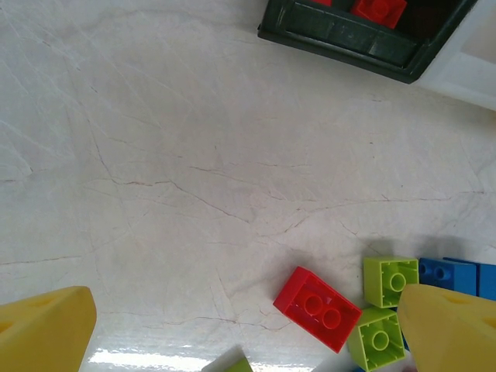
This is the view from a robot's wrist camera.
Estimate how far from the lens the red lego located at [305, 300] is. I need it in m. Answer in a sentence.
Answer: Along the camera's viewing axis, the red lego located at [305, 300] is 0.193 m out.
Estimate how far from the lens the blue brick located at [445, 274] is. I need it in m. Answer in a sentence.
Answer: Along the camera's viewing axis, the blue brick located at [445, 274] is 0.215 m out.
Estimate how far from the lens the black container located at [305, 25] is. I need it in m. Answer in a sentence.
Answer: Along the camera's viewing axis, the black container located at [305, 25] is 0.191 m out.
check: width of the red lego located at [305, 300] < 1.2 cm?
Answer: No
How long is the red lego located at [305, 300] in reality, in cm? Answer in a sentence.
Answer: The actual length of the red lego located at [305, 300] is close to 5.2 cm.
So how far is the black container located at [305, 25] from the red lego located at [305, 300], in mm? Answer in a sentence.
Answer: Going straight from the black container located at [305, 25] to the red lego located at [305, 300] covers 175 mm.
